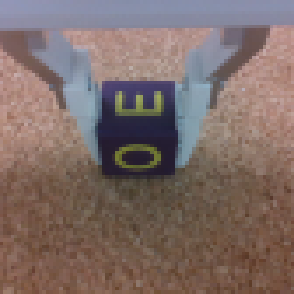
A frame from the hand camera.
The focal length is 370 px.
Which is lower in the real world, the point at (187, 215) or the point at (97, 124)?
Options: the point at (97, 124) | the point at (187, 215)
the point at (187, 215)
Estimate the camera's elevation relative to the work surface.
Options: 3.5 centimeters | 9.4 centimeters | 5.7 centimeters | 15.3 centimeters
15.3 centimeters
